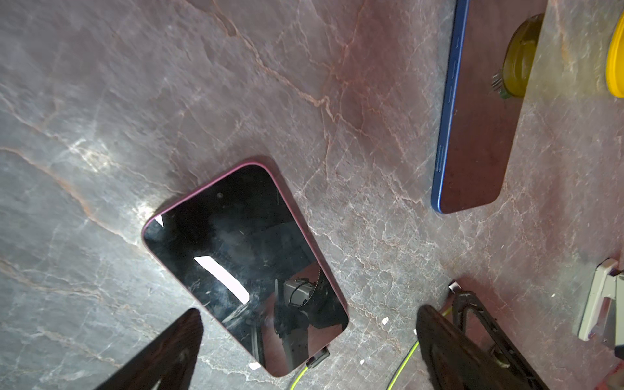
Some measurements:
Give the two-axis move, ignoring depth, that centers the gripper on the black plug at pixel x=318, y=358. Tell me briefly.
It needs 0.006 m to the right and 0.104 m down.

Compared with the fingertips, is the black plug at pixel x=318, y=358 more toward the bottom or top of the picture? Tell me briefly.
The black plug at pixel x=318, y=358 is closer to the bottom edge than the fingertips.

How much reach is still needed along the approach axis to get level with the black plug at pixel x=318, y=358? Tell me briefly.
0.039 m more.

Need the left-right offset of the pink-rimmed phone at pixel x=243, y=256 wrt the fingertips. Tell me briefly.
Roughly 0.040 m to the left.

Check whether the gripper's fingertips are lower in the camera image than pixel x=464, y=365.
No.

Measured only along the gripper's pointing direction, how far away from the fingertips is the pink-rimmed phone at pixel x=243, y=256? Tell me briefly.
It's 0.038 m.

